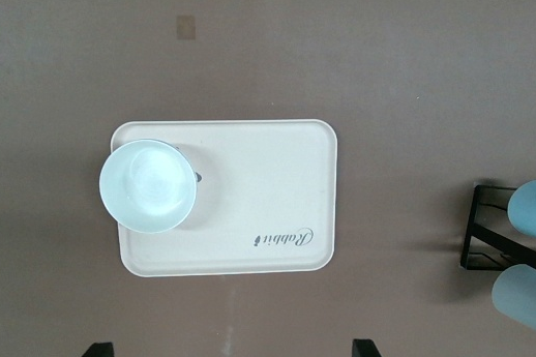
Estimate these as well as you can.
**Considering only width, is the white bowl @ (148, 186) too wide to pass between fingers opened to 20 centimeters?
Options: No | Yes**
No

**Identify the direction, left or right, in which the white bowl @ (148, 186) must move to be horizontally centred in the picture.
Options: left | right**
right

